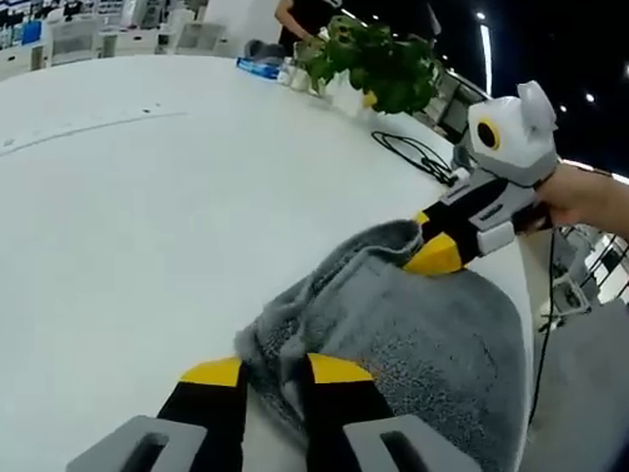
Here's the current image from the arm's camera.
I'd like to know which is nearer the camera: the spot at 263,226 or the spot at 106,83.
the spot at 263,226

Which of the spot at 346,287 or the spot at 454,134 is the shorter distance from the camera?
the spot at 346,287

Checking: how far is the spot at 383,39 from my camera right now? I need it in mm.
486 mm

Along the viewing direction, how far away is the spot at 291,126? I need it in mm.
409 mm

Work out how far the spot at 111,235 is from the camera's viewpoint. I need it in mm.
136 mm

